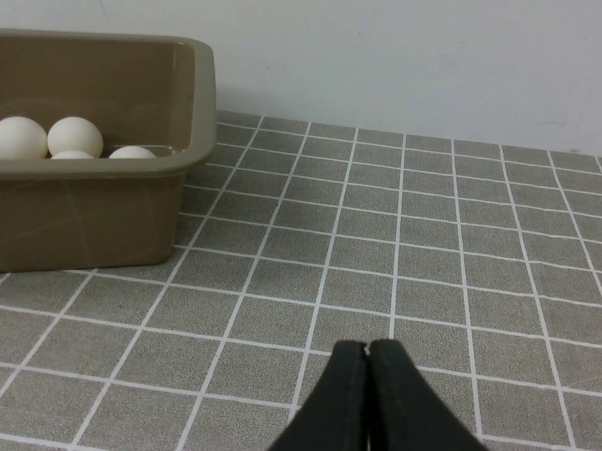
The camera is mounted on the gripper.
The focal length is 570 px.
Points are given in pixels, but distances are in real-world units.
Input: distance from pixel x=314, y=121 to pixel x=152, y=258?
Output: Around 26.7 centimetres.
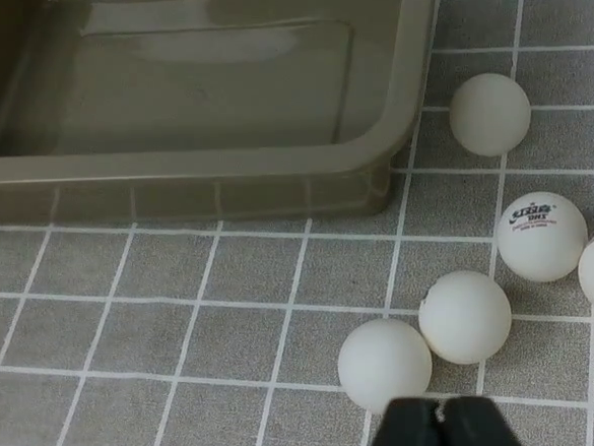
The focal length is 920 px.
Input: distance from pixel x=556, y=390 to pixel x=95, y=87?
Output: Around 32.6 centimetres.
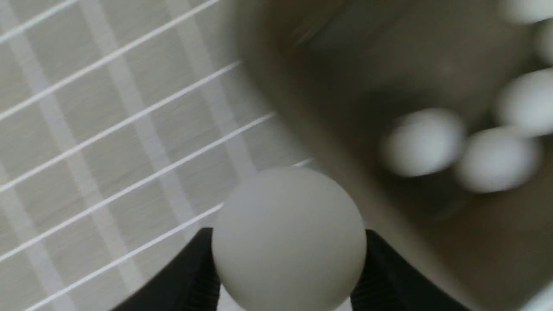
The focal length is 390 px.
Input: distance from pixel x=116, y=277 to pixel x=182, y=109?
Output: Around 12.1 centimetres.
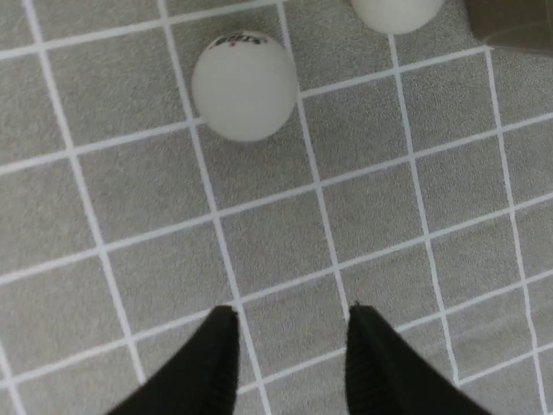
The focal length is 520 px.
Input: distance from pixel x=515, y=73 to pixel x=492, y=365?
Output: Around 14.6 centimetres.
